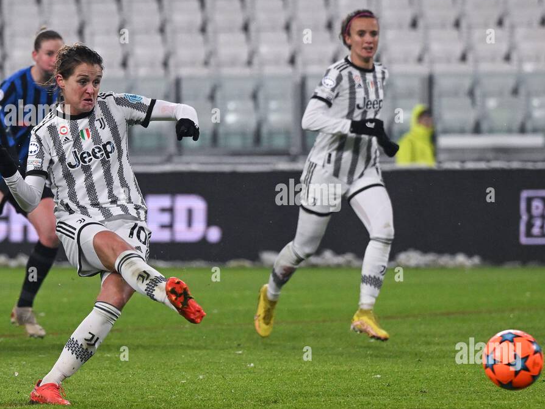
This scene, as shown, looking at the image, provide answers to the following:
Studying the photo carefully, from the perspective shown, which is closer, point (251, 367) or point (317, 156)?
point (251, 367)

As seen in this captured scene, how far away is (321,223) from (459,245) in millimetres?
7425

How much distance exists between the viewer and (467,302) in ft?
39.3

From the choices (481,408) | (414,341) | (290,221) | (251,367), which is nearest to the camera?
(481,408)

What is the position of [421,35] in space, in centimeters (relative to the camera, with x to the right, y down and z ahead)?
(257, -291, 2200)

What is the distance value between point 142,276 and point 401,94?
12.2 meters

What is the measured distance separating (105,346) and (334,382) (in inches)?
98.3

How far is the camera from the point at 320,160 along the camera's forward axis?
30.3ft

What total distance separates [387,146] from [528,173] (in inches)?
305

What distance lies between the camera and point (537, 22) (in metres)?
22.1

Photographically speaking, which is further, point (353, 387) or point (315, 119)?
point (315, 119)

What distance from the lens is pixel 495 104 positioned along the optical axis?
58.1ft

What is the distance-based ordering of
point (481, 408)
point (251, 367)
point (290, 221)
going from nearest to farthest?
point (481, 408), point (251, 367), point (290, 221)

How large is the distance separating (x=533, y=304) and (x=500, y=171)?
465cm

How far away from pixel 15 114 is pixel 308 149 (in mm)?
8489

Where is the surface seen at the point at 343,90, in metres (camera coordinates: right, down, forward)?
(0.51, -0.82, 9.11)

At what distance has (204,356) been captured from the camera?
27.1ft

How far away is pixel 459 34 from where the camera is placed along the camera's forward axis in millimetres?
21888

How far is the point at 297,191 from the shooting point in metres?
16.3

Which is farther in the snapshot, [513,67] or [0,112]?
[513,67]

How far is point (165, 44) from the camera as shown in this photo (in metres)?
23.0

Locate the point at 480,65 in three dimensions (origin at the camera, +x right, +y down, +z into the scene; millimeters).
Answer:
(3353, -2238, 20529)

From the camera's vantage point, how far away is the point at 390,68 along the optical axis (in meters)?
19.6
